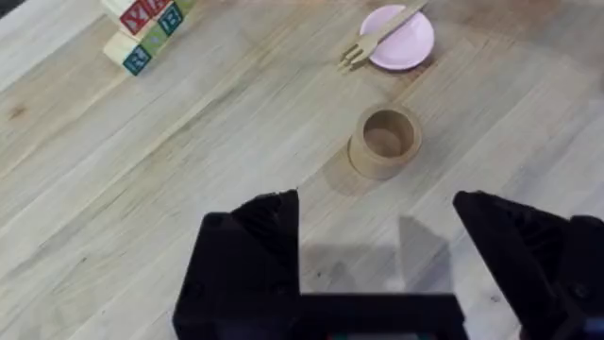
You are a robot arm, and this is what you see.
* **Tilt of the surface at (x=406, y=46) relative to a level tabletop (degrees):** 3°
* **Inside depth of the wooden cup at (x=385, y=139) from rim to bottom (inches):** 1.8 inches
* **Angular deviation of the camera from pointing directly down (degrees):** 15°
